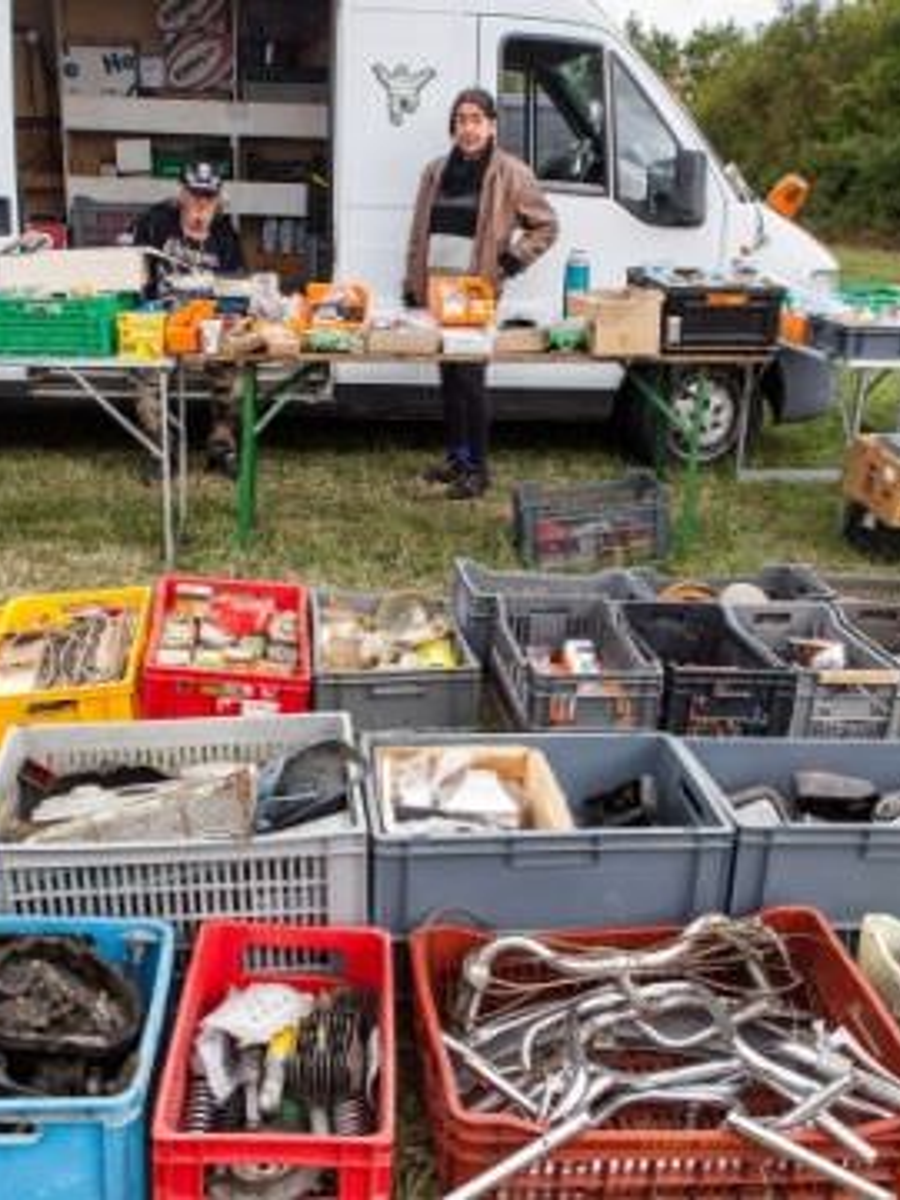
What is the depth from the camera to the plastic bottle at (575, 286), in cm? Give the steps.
Edges: (574, 250), (574, 312)
Real span across the line of sight ≈ 31.2 cm
Span in pixels = 312 − 250 = 62 px
Focal length ≈ 1230 px
Depth = focal length × real span / span in pixels = 1230 × 31.2 / 62 = 619.0 cm
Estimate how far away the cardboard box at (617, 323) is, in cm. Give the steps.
Edges: (572, 314), (662, 314)
Real span across the line of sight ≈ 36.5 cm
Span in pixels = 662 − 572 = 90 px
Depth = focal length × real span / span in pixels = 1230 × 36.5 / 90 = 498.8 cm
